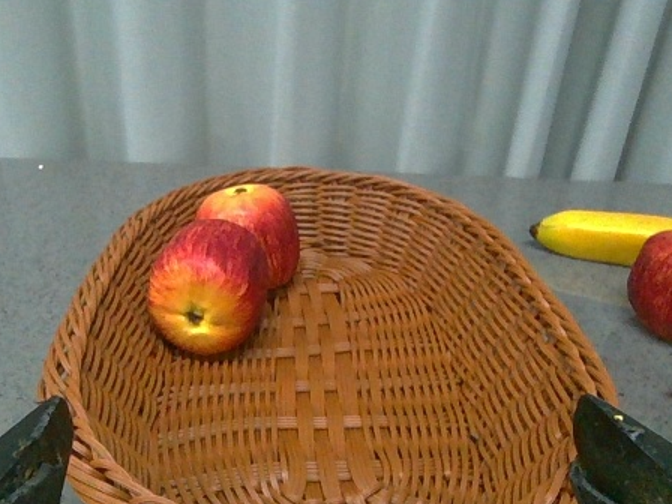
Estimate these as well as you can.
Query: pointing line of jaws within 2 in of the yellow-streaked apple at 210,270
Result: Nope.
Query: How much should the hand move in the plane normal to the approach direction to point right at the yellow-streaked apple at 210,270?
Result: Left: 1.3 in, down: 3.2 in.
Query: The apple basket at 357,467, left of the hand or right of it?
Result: Right.
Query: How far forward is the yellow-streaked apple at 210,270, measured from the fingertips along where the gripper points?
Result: ~7.6 in.
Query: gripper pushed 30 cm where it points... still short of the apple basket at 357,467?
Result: Nope.
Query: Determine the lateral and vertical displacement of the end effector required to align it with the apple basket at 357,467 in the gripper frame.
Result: Right: 1.4 in, down: 5.5 in.
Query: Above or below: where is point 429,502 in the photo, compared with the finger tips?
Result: Below.
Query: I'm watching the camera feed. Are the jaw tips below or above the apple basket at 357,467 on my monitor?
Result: Above.
